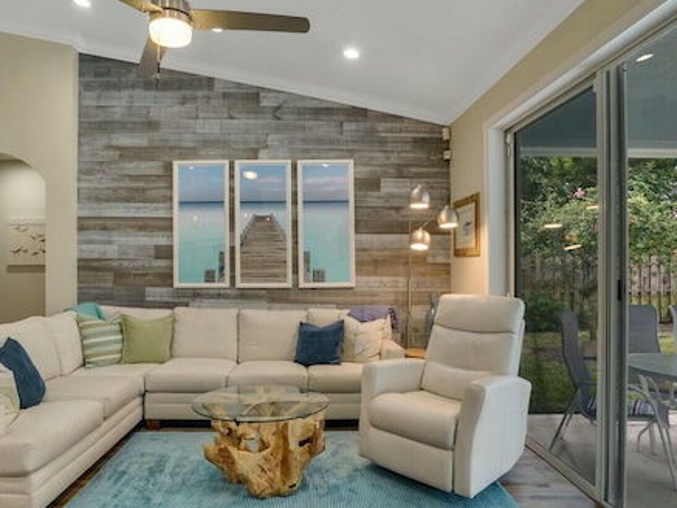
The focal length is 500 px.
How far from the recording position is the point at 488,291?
13.4 feet

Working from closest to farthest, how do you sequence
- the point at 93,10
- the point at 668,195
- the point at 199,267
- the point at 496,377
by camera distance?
the point at 668,195
the point at 496,377
the point at 93,10
the point at 199,267

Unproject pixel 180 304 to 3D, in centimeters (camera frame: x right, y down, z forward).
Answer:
(-159, 51, 487)

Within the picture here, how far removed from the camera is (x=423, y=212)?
5.09m

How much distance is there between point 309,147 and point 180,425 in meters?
2.86

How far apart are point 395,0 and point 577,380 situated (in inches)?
104

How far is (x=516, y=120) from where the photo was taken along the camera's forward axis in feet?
12.8

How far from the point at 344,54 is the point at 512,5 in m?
1.46

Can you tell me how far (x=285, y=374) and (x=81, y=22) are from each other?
11.9 feet

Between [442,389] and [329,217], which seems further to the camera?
[329,217]

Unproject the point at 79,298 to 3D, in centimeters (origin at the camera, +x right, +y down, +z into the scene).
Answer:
(-259, 44, 478)

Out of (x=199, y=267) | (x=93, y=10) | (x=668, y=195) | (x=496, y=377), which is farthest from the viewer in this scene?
(x=199, y=267)

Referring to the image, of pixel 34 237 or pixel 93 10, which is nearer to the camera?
pixel 93 10

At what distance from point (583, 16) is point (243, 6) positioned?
2226mm

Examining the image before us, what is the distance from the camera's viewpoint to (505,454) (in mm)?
2876

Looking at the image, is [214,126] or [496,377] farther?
[214,126]

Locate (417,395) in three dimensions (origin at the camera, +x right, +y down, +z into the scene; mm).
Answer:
(493, 899, 3156)

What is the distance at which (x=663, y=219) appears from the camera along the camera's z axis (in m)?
2.46

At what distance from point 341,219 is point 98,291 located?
8.33ft

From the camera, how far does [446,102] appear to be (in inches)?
186

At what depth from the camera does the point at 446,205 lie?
5.10 meters

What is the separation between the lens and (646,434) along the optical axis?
8.24 feet

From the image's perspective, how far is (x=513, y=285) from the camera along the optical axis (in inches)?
159
